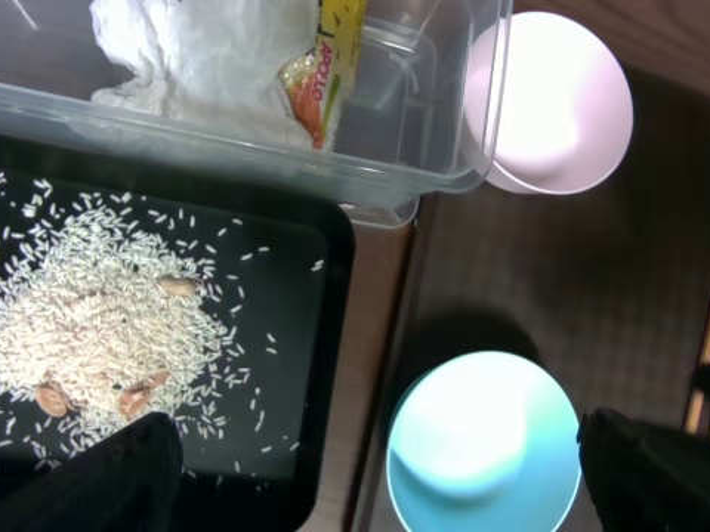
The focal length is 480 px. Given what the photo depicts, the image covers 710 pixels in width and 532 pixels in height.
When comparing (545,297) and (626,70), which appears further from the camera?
(626,70)

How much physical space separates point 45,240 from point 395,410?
228mm

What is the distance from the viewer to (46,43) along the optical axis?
0.292 meters

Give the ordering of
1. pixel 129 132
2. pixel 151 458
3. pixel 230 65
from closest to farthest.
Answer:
1. pixel 151 458
2. pixel 129 132
3. pixel 230 65

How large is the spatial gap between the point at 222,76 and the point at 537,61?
21.0 cm

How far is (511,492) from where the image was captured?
0.312m

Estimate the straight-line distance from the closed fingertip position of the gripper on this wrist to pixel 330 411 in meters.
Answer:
0.216

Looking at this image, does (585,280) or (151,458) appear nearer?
(151,458)

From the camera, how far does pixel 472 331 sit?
1.062 ft

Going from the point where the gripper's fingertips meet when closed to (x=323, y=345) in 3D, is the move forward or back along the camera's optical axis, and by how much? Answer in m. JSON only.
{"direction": "forward", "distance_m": 0.207}

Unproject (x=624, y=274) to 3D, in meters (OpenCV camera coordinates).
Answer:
(0.203, 0.006, 0.350)

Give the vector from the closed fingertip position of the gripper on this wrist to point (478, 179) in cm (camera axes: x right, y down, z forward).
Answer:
(5.5, -7.4, 12.8)

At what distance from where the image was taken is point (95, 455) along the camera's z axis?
2.91 inches

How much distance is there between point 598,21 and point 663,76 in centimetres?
6.9

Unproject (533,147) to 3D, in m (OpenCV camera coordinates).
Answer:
(0.128, -0.086, 0.339)

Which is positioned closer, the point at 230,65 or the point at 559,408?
the point at 230,65

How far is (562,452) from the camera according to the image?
0.989 feet

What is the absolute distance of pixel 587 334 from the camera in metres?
0.340

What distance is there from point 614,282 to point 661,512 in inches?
12.45

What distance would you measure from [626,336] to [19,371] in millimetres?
394

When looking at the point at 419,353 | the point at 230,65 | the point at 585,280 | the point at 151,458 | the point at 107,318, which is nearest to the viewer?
the point at 151,458

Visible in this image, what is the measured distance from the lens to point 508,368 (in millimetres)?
309

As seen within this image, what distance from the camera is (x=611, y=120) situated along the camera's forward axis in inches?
12.34

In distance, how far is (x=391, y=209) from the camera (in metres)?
0.316

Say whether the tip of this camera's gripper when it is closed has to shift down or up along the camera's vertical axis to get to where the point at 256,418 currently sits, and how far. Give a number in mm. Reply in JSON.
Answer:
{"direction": "down", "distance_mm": 59}

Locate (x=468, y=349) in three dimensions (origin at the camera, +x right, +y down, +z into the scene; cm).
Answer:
(7.7, 5.7, 32.2)

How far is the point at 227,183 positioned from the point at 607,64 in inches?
10.14
